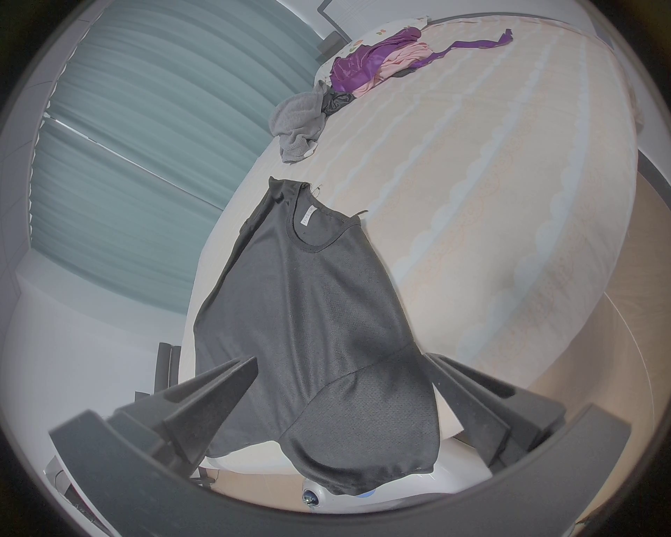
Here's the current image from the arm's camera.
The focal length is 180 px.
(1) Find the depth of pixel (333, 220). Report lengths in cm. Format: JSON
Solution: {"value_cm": 22.5}
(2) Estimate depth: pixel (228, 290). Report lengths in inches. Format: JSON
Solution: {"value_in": 15.8}
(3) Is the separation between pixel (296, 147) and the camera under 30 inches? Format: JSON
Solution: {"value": true}
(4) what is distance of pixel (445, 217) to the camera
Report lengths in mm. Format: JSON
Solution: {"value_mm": 132}
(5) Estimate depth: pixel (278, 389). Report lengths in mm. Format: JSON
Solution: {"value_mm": 177}
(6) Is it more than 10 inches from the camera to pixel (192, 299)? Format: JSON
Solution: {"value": true}
